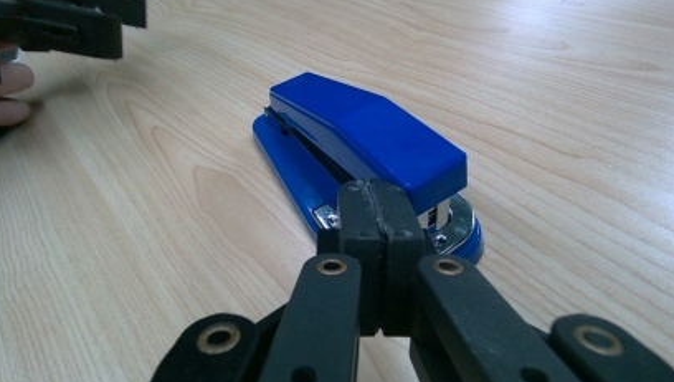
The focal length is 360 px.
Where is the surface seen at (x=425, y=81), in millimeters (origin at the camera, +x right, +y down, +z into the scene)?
(56, -69, 227)

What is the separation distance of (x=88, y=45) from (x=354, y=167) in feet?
0.68

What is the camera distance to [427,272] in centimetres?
7.1

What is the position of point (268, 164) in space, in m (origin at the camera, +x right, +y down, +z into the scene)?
(-0.037, -0.014, 0.196)

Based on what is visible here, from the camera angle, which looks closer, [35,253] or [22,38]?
[35,253]

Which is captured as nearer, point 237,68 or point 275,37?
point 237,68

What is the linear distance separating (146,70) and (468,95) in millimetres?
250

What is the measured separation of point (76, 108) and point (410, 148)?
0.917ft

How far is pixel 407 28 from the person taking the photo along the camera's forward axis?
27.8 centimetres

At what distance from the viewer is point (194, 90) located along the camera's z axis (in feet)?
0.85

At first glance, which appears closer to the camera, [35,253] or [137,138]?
[35,253]

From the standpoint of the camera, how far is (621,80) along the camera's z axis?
197 mm

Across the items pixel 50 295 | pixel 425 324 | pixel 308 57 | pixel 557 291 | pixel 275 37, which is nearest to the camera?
pixel 425 324

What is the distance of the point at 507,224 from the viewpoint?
5.88 inches

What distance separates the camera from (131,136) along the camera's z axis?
0.23m

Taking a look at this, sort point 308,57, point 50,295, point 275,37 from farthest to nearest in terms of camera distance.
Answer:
point 275,37 > point 308,57 > point 50,295

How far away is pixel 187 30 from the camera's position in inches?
13.18

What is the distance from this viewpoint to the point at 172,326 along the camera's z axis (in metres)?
0.14

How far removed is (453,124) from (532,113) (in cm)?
4.2

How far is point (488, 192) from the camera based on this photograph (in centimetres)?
16.2

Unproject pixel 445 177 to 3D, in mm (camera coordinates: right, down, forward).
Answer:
(29, -4, 95)

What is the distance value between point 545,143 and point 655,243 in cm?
6.3

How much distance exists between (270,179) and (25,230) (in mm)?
134
